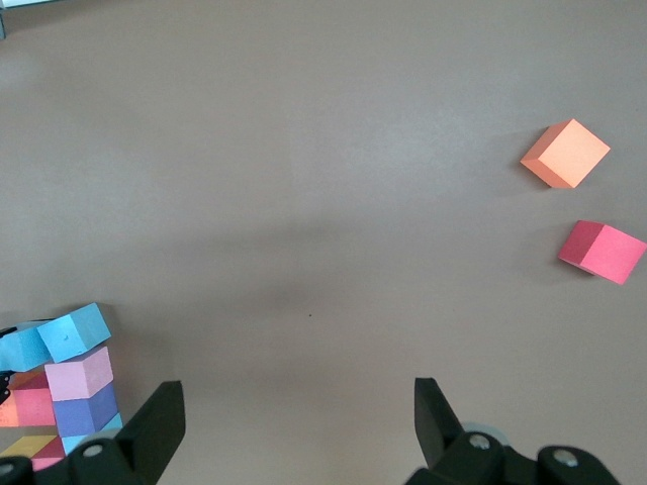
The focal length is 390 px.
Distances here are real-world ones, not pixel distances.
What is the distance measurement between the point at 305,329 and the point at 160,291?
0.24 metres

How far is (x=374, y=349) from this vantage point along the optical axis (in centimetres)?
60.4

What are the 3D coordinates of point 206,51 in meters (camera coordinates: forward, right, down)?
(0.559, -0.171, -0.278)

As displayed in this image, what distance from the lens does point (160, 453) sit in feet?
0.43

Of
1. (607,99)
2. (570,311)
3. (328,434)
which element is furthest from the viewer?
(328,434)

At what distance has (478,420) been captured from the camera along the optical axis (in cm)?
60.8

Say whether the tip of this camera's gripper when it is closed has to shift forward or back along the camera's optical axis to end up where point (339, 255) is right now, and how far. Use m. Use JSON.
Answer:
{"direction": "forward", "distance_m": 0.423}

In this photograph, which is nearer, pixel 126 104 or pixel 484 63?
pixel 484 63

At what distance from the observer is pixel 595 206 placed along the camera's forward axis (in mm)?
545

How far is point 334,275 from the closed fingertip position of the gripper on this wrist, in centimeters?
42.9

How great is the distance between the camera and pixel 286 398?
2.062ft

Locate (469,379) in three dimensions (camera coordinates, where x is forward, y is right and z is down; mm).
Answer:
(599, 221, 209)

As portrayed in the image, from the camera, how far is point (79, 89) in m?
0.58

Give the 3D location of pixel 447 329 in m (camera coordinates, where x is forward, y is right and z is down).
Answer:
(0.590, 0.184, 0.130)

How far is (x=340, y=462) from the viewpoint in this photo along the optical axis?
638mm

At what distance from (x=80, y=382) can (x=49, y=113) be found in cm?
41.2

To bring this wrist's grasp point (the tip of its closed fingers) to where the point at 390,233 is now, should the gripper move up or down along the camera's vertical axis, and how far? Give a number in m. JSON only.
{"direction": "up", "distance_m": 0.075}

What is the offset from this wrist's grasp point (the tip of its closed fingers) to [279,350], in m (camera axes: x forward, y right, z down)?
(0.453, -0.062, 0.108)

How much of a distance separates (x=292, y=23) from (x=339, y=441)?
639mm

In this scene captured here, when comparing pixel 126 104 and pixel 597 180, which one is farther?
pixel 126 104

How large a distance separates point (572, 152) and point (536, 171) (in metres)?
0.05

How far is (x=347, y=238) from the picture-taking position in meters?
0.58

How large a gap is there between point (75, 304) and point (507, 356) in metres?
0.69

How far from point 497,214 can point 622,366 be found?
11.69 inches

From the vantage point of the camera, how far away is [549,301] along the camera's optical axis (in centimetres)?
57.1

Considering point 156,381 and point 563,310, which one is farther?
point 156,381

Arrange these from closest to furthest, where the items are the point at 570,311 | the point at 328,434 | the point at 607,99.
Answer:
the point at 607,99
the point at 570,311
the point at 328,434
